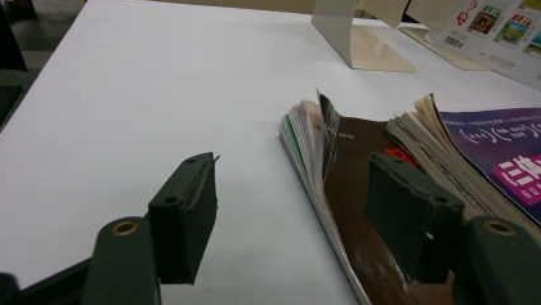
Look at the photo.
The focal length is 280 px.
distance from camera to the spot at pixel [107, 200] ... 13.5cm
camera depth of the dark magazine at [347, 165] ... 16.7cm
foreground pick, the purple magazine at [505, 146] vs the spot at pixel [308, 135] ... the spot at pixel [308, 135]
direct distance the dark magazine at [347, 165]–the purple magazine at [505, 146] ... 11.2cm
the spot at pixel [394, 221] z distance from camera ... 8.5cm
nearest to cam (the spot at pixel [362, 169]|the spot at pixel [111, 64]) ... the spot at pixel [362, 169]
